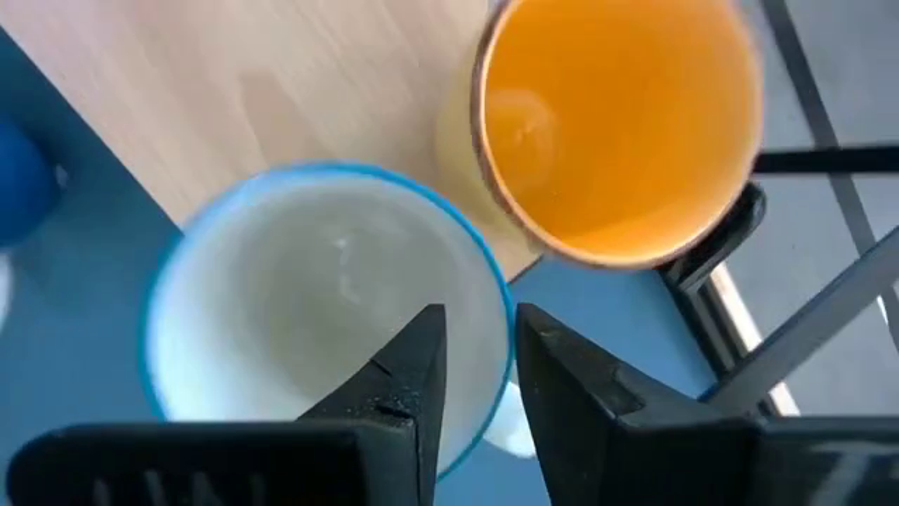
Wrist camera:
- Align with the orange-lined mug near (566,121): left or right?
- Right
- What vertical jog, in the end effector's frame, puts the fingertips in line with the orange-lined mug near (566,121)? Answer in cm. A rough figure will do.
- Up by 4 cm
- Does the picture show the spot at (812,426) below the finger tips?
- Yes
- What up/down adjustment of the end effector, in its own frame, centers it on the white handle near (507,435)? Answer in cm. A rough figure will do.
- Down by 17 cm
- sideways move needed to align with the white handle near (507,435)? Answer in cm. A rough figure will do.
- Right by 3 cm
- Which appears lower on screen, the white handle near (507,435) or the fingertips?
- The white handle near (507,435)
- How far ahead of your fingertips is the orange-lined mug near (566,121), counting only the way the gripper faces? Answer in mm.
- 128 mm
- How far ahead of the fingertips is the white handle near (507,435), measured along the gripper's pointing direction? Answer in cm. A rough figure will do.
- 15 cm
